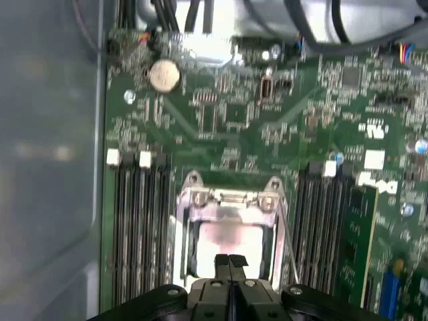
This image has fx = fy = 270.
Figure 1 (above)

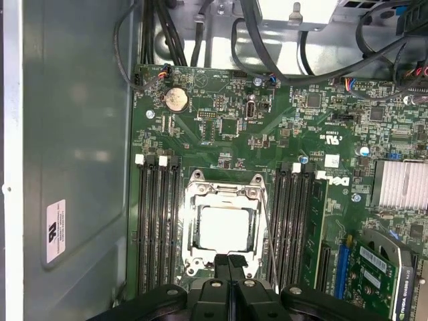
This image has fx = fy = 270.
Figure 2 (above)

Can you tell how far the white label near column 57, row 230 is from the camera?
14.2 centimetres
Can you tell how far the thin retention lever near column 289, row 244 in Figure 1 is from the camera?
18.8 centimetres
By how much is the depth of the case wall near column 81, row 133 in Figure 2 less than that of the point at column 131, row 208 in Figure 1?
2.5 centimetres
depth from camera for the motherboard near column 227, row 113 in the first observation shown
18.2 centimetres
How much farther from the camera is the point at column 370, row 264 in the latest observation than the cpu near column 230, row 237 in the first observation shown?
2.9 centimetres
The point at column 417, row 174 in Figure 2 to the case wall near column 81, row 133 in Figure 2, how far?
28.2 centimetres
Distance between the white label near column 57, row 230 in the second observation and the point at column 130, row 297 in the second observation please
15.3 centimetres
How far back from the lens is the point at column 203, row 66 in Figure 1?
17.9 centimetres
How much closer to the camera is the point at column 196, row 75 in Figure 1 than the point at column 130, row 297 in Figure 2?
8.2 centimetres
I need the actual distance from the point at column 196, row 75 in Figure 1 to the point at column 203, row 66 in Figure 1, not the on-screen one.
0.8 centimetres
